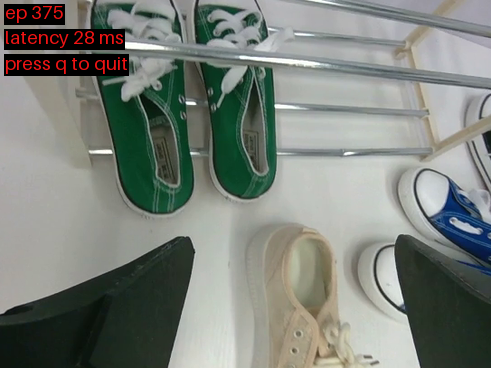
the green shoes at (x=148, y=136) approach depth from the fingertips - 150 mm.
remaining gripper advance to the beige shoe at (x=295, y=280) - 73 mm.
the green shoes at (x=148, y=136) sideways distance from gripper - 122 mm to the left.
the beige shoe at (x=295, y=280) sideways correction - 3 mm to the right.
